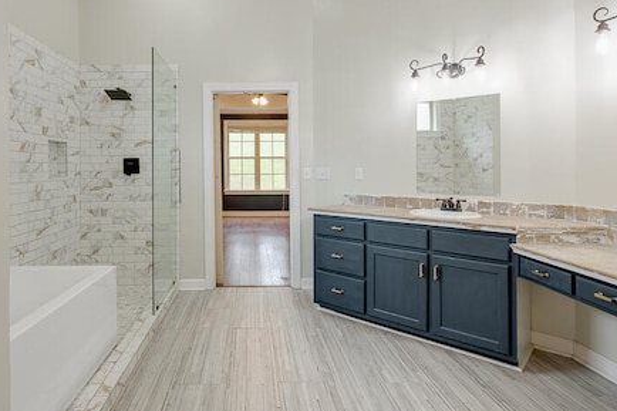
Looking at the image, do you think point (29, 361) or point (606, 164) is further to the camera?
point (606, 164)

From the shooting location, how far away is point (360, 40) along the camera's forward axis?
357 cm

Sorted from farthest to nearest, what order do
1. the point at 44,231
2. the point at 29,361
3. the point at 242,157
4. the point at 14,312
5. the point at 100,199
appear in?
the point at 242,157, the point at 100,199, the point at 44,231, the point at 14,312, the point at 29,361

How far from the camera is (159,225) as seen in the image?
10.4ft

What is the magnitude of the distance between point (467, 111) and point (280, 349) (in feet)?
7.50

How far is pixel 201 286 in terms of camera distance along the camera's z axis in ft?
12.7

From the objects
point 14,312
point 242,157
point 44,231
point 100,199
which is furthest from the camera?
point 242,157

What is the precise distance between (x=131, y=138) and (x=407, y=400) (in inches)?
123

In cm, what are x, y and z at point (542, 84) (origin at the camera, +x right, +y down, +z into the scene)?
(160, -86, 288)

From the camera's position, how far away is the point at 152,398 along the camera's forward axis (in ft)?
6.86

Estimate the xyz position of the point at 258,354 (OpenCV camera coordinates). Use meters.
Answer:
(-0.35, 0.98, 2.65)

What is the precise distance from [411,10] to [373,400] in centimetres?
297

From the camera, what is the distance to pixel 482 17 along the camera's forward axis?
3046 millimetres

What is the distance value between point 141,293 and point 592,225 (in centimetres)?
350

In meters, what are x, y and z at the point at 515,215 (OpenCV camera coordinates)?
(1.46, 0.05, 3.05)

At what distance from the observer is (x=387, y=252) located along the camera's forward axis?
3047 mm

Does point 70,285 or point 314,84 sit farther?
point 314,84

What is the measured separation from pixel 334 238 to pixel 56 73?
9.22 ft

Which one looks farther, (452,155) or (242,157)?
(242,157)

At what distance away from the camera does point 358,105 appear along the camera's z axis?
364 centimetres

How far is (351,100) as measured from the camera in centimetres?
366

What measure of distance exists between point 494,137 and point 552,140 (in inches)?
13.9

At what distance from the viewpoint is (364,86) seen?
3.59 meters
